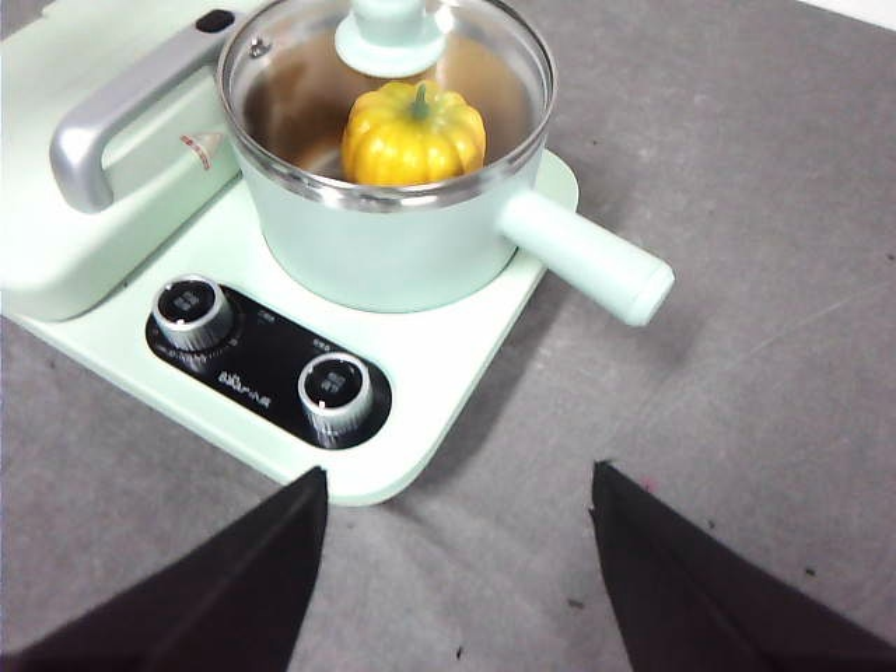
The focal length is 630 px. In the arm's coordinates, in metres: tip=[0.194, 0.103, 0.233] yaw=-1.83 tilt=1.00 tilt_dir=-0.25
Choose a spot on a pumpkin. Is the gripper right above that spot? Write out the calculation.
Pumpkin: pixel (413, 133)
Spot straight below the gripper: (458, 667)
Gap right in the image ≈ -0.026 m
Gap up in the image ≈ 0.233 m
Image right, in the arm's axes = (cos(yaw), sin(yaw)) = (cos(-1.83), sin(-1.83)) = (-0.256, -0.967)
Image up, in the arm's axes = (-sin(yaw), cos(yaw)) = (0.967, -0.256)
Move = gap right × image right + gap up × image up = -0.026 × (-0.256, -0.967) + 0.233 × (0.967, -0.256) = (0.232, -0.035) m
Goal = tip + move = (0.194, 0.103) + (0.232, -0.035) = (0.426, 0.068) m
Distance to move = √(0.232² + (-0.035)²) = 0.235 m
Lined up (within 0.02 m)? 0.235 ≥ 0.02, so no
